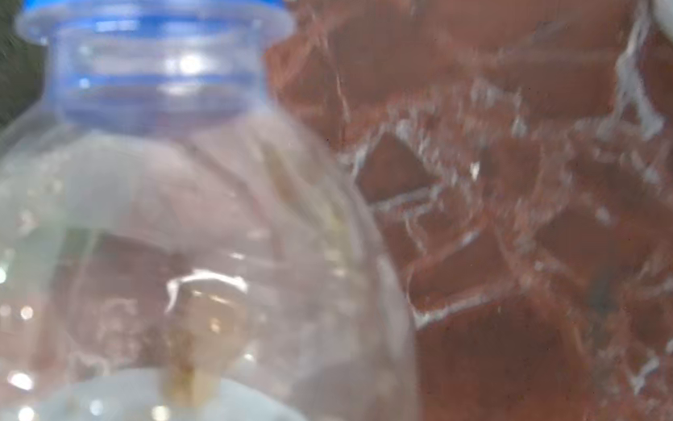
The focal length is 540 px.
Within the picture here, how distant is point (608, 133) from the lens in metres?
0.304

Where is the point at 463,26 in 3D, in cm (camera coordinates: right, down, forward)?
(6.3, -9.5, 33.7)

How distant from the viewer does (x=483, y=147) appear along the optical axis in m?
0.307

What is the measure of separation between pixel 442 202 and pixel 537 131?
0.178 ft

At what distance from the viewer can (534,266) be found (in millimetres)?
283

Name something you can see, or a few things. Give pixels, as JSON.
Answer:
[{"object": "bottle", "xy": [158, 298]}]

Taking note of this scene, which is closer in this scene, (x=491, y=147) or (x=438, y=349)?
(x=438, y=349)

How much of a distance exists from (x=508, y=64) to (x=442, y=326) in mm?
135

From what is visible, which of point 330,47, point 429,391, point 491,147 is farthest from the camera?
point 330,47

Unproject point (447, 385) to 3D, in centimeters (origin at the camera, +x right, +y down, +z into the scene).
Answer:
(4.2, 7.0, 26.6)

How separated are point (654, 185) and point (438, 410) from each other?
0.130 metres

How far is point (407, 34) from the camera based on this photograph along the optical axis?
1.112ft

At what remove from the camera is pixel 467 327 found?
275 millimetres

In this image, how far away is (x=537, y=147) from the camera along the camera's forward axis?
30.5 cm

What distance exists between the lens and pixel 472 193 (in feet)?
0.981

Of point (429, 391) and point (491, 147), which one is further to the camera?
point (491, 147)

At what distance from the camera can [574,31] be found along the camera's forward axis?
327 mm

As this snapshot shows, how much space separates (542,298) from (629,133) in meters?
0.084
